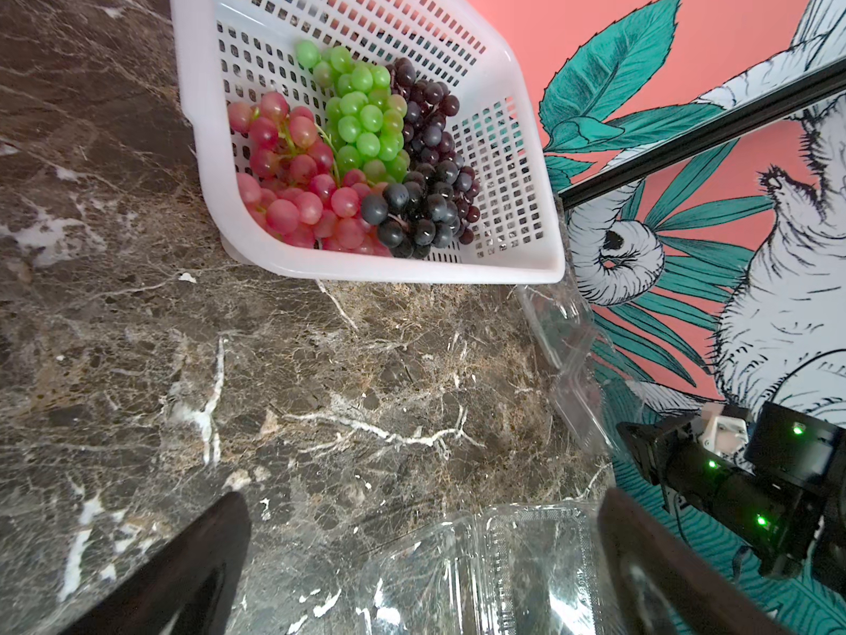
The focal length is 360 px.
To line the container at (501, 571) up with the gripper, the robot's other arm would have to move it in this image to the left.
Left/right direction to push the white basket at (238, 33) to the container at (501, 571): right.
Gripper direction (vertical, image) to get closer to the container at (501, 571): down.
